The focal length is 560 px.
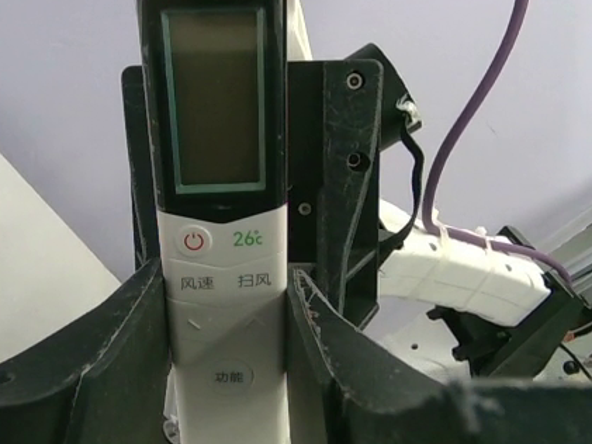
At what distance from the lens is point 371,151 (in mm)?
209

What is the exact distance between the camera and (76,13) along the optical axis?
641 mm

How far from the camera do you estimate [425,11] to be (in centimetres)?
72.0

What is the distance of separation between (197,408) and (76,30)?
628 millimetres

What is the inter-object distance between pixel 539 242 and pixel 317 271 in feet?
2.506

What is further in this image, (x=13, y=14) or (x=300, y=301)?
(x=13, y=14)

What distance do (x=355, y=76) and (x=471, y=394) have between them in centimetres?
19.0

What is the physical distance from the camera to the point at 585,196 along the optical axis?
854 mm

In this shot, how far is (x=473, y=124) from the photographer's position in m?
0.788

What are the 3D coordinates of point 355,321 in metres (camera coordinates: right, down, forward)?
(0.024, 0.041, 0.232)

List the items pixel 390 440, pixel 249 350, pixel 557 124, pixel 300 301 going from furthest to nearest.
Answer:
pixel 557 124 → pixel 249 350 → pixel 300 301 → pixel 390 440

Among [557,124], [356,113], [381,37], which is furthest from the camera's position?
[557,124]

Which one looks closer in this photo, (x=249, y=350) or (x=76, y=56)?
(x=249, y=350)

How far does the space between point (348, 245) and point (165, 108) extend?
10.3 cm

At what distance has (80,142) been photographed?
2.285 ft

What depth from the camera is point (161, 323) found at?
0.408 ft

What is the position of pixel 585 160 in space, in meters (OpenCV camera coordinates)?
(0.417, -0.089, 0.832)

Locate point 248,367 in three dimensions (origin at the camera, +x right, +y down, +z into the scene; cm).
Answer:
(-1.2, 3.6, 13.8)

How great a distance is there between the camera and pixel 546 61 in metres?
0.768

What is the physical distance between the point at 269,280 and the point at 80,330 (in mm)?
48

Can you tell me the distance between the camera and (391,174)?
2.641 ft

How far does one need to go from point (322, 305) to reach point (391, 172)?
2.326 feet
